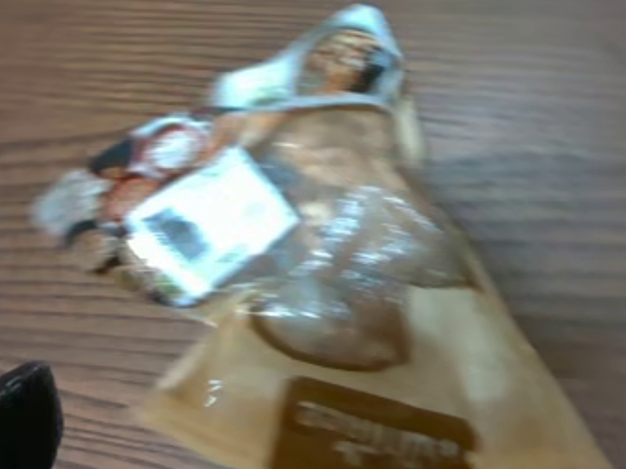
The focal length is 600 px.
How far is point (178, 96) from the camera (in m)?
0.274
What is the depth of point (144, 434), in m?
0.263
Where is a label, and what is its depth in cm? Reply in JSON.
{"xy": [216, 216], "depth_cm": 21.8}
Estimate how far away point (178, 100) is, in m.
0.274
